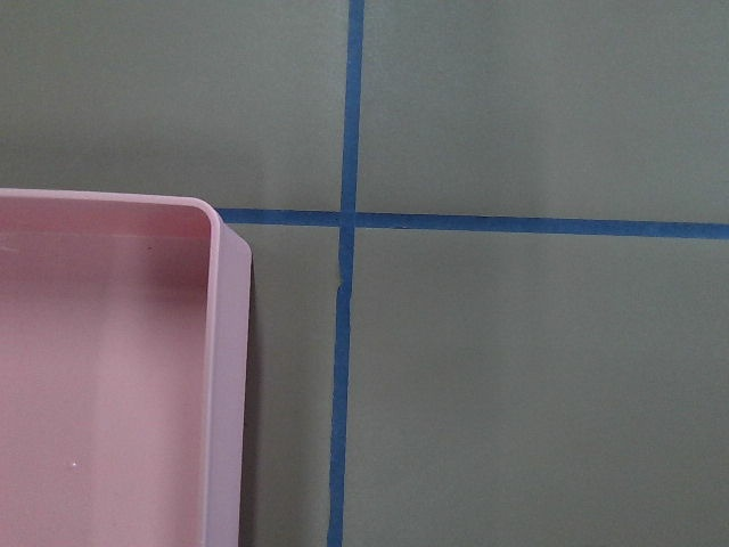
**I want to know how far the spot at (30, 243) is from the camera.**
35.8 centimeters

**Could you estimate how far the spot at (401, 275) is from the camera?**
35.6 centimeters

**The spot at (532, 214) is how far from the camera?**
35.5 centimeters

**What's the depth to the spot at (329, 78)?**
36.1 centimeters

